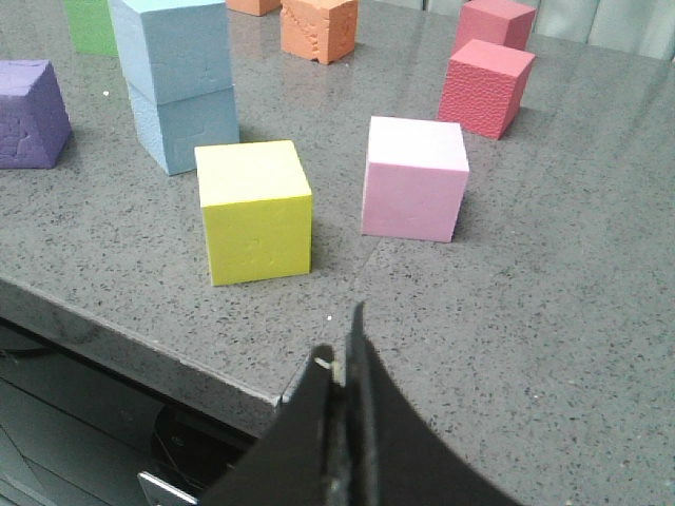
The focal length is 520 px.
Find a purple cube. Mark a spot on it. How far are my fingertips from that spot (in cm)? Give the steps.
Where the fingertips would meet: pixel (347, 383), depth: about 11.7 cm
Purple cube: pixel (34, 118), depth: about 37.0 cm
Ahead = object depth - fingertip depth = 37.0 - 11.7 = 25.3 cm
Right of the fingertips: about -21.5 cm
Down from the fingertips: about -11.8 cm
Total distance = sqrt(ahead^2 + right^2 + down^2) = sqrt(25.3^2 + (-21.5)^2 + (-11.8)^2) = 35.2 cm
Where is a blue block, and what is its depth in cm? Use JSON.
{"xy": [172, 41], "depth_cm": 33.8}
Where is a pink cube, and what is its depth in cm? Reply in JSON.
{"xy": [416, 166], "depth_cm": 32.0}
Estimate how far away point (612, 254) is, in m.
0.360
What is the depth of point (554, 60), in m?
0.628
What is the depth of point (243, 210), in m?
0.282
